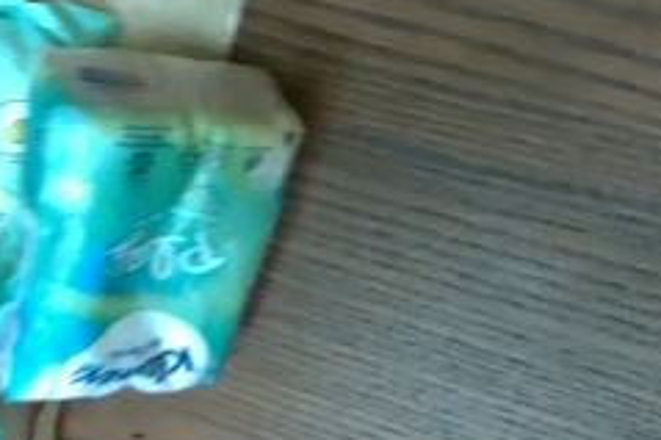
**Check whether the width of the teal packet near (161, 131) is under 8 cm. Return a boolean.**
true

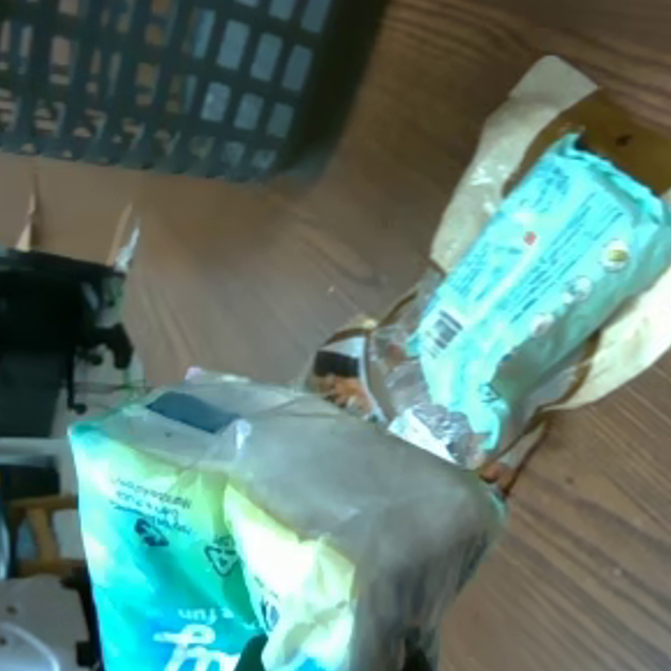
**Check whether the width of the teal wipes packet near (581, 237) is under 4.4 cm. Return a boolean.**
false

